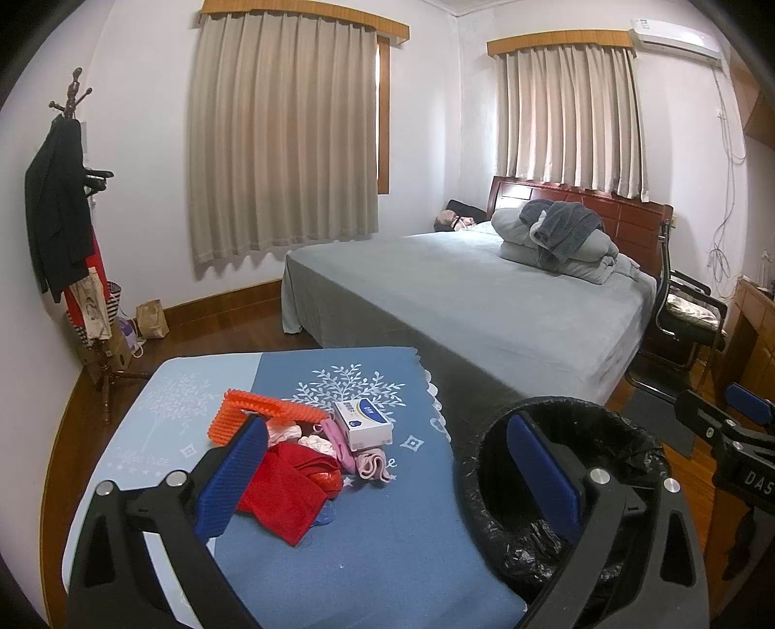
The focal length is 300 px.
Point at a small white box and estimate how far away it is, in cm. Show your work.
Pixel: (363, 421)
Edge pixels: (341, 428), (385, 417)
Apparent size = √((385 - 341)² + (428 - 417)²) = 45 px
Actual size ≈ 5.9 cm
Depth = focal length · actual size / apparent size = 300 · 5.9 / 45 = 39.3 cm
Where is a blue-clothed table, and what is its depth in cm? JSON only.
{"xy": [387, 532], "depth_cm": 27.5}
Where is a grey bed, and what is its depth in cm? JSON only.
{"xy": [459, 300], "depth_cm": 100.7}
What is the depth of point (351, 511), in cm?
30.1
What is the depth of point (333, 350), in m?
0.624
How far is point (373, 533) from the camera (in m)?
0.274
